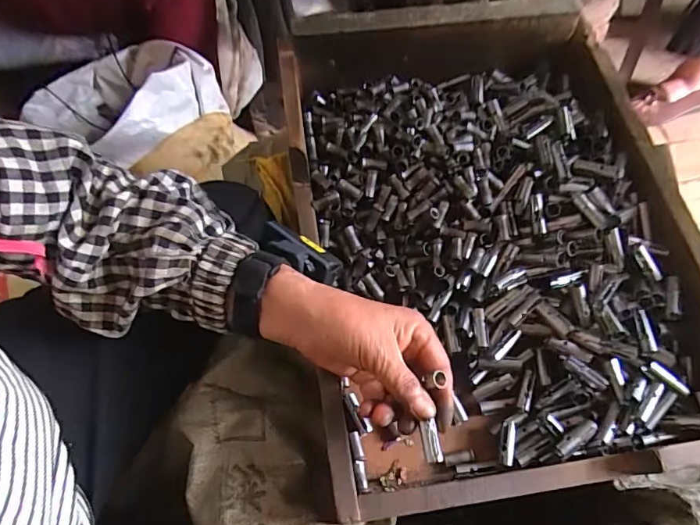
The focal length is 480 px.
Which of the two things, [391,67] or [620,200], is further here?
[391,67]

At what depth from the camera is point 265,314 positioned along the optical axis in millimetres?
353

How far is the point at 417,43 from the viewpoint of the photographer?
50.8 centimetres

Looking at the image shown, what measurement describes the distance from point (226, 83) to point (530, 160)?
708mm

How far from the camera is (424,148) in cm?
44.6

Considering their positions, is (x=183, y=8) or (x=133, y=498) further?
(x=183, y=8)

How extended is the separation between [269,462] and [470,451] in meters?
0.171

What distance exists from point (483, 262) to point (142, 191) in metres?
0.286

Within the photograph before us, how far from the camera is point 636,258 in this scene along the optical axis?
1.332ft

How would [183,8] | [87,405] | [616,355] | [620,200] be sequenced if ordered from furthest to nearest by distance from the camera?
[183,8] > [87,405] > [620,200] > [616,355]

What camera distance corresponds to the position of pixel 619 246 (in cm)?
42.0

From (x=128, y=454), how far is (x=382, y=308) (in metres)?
0.373

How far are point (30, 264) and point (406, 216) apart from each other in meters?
0.301

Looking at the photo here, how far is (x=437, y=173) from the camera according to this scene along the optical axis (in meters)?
0.449

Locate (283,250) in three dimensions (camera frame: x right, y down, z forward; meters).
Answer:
(-0.051, -0.008, 0.379)

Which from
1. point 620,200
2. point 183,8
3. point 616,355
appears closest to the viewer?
point 616,355

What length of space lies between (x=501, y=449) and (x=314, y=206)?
0.889 feet

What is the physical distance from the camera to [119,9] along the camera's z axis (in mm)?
899

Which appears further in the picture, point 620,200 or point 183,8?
point 183,8

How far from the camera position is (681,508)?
0.341 metres

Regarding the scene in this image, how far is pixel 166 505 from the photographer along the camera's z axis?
0.537 m

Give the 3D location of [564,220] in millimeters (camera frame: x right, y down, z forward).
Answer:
(193, -37, 427)

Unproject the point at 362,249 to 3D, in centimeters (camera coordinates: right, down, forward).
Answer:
(1.2, -1.1, 45.6)
